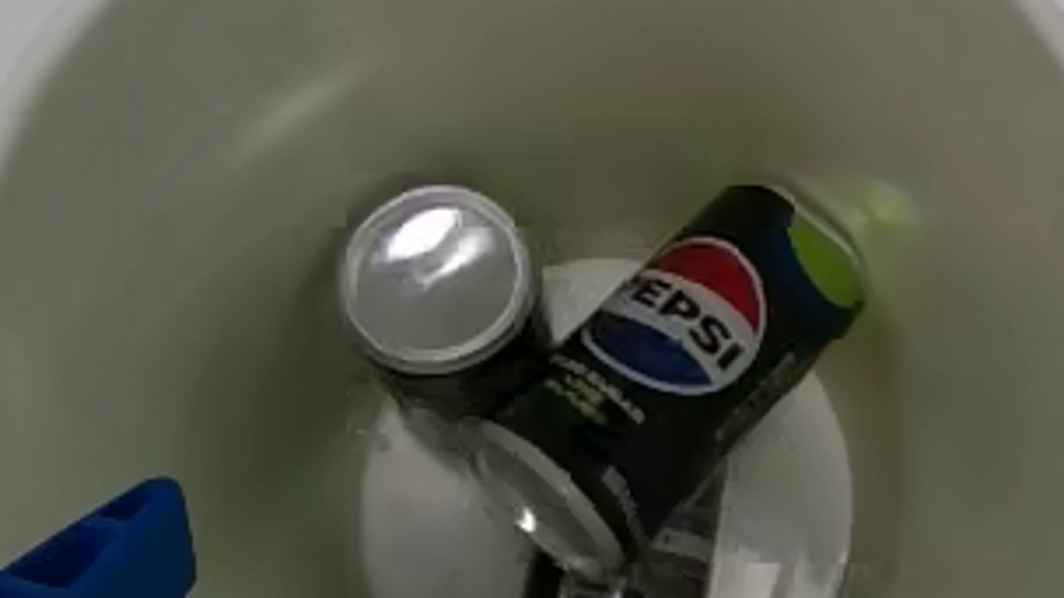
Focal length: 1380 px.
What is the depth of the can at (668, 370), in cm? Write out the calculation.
Physical size ≈ 5.0 cm
Edge pixels: (599, 304), (741, 439)
Size in pixels = √((741 − 599)² + (439 − 304)²) = 196 px
Distance = focal length × physical size / size in pixels = 1380 × 5.0 / 196 = 35.2 cm
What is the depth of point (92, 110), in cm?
24.9
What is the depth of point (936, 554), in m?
0.330
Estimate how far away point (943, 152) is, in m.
0.299
